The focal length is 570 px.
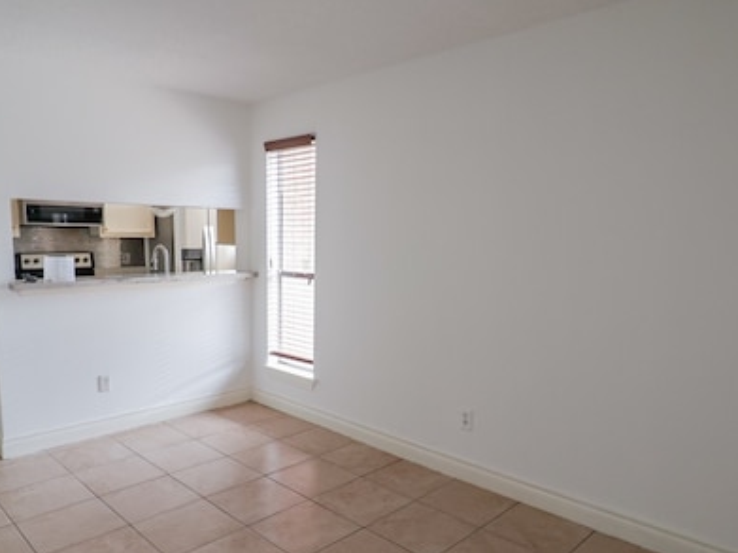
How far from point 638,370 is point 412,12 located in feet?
6.48

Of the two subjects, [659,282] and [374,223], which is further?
[374,223]

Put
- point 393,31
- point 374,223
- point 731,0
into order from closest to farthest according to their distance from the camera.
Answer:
1. point 731,0
2. point 393,31
3. point 374,223

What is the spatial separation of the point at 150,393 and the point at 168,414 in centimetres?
23

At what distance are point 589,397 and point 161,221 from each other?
3142mm

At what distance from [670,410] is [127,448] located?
10.6 ft

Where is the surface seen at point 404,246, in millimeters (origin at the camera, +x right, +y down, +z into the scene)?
(220, -182, 3584)

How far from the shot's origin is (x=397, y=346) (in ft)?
12.0

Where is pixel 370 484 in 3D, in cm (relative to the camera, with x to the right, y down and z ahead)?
(1, 122, 325)

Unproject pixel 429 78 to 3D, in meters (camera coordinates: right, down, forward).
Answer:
(0.35, -1.14, 3.40)

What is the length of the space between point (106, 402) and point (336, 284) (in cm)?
183

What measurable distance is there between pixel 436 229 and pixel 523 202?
0.58 m

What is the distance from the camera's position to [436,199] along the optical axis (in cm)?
339

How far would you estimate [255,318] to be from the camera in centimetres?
478

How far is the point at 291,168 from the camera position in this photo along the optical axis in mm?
4385

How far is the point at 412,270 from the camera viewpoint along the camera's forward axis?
3.55 m

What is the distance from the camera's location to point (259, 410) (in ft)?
15.0

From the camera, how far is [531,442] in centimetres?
303

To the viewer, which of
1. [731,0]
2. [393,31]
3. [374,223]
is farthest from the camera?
[374,223]

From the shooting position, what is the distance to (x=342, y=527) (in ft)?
9.04

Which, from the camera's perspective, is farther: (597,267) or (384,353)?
(384,353)

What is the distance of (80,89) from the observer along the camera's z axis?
12.0ft

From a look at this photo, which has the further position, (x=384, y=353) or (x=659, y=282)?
(x=384, y=353)
